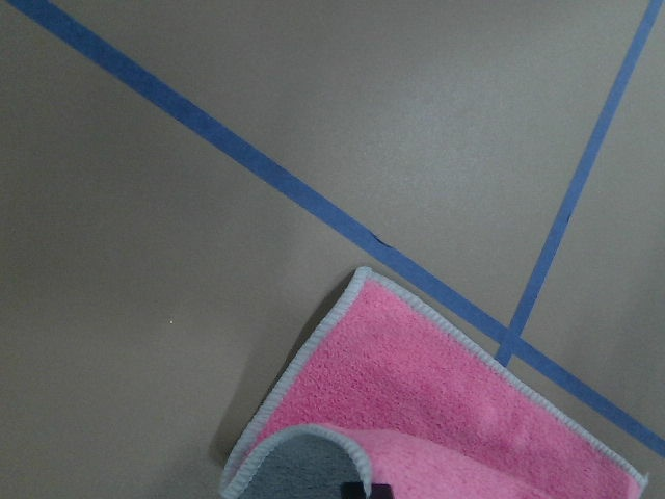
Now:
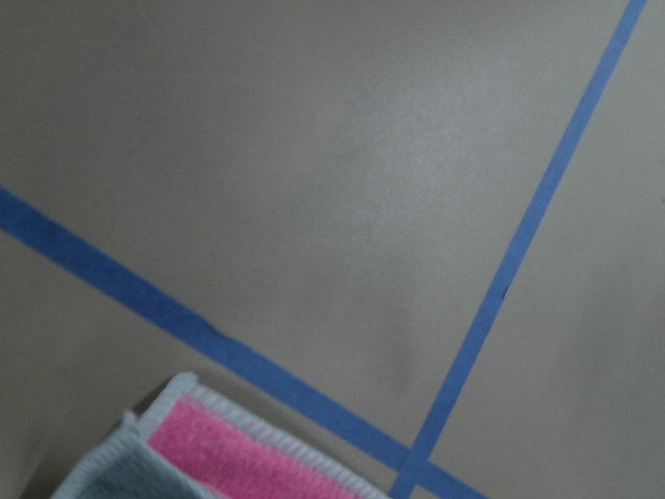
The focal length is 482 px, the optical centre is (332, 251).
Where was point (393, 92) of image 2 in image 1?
[483, 72]
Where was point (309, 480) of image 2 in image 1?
[442, 343]
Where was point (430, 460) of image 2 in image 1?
[521, 337]
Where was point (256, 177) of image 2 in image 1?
[397, 134]
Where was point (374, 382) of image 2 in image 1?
[481, 279]
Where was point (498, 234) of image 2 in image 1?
[561, 174]
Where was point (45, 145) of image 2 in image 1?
[272, 115]
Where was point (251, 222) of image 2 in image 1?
[396, 166]
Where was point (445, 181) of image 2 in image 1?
[522, 136]
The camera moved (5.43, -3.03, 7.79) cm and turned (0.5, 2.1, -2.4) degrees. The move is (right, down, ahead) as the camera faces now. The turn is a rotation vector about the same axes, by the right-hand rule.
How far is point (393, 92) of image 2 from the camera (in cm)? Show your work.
In image 1: (483, 72)
Lens distortion: small
Corrected for the turn = (483, 72) rotated by (-0.5, -2.1, 2.4) degrees = (471, 85)
Shift in x = 471 - 393 = 78 px
Pixels from centre = 471 - 332 = 139 px
Depth = (focal length × move right - pixels from centre × move ahead) / shift = (482 × 5.43 - 139 × 7.79) / 78 = (2617.26 - 1082.81) / 78 = 1534.45 / 78 = 19.7 cm
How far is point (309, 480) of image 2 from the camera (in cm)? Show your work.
In image 1: (442, 343)
Lens distortion: small
Corrected for the turn = (442, 343) rotated by (-0.5, -2.1, 2.4) degrees = (420, 351)
Shift in y = 351 - 480 = -129 px
Pixels from centre = 351 - 251 = 100 px
Depth = (focal length × move down - pixels from centre × move ahead) / shift = (482 × (-3.03) - 100 × 7.79) / (-129) = (-1460.46 - 779) / (-129) = -2239.46 / (-129) = 17.4 cm
